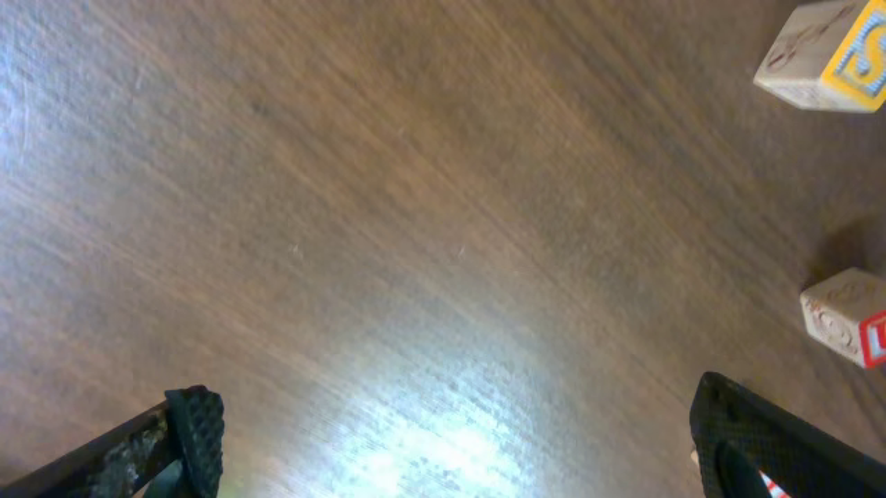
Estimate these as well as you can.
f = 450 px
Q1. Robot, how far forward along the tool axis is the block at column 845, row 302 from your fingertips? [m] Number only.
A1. 0.108

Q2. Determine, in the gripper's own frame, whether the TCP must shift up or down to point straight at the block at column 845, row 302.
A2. down

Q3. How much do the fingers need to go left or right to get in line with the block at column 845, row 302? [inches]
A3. right by 7.5

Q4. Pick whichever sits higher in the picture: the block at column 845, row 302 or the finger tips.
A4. the block at column 845, row 302

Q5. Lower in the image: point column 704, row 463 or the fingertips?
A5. point column 704, row 463

